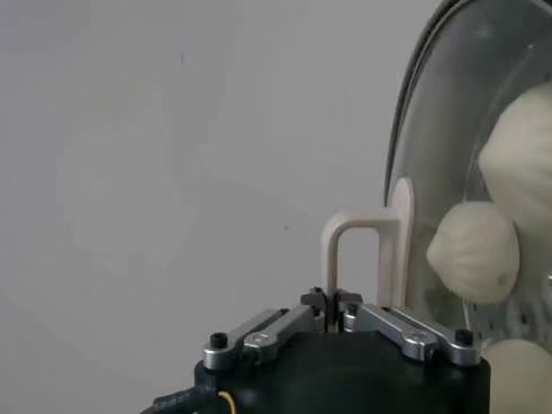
Can you tell how far the spot at pixel column 541, row 241 is from the camera?
A. 215 millimetres
B. 472 millimetres
A. 215 millimetres

Can you tell how far the spot at pixel column 66, row 363 is from the camera?
A. 57 millimetres
B. 579 millimetres
C. 124 millimetres
D. 267 millimetres
B. 579 millimetres

Can you tell how far the spot at pixel column 9, row 299 is from the camera?
A. 287 millimetres
B. 568 millimetres
B. 568 millimetres

Can you tell how far the spot at pixel column 310, row 53 is from the camera?
A. 84 millimetres
B. 270 millimetres
C. 484 millimetres
D. 151 millimetres
C. 484 millimetres

Can you tell how far the spot at pixel column 59, row 363 is from the camera?
A. 146 millimetres
B. 579 millimetres
C. 291 millimetres
B. 579 millimetres

Can you tell how far the spot at pixel column 50, row 314 is from the camera?
A. 270 millimetres
B. 1195 millimetres
C. 568 millimetres
C. 568 millimetres

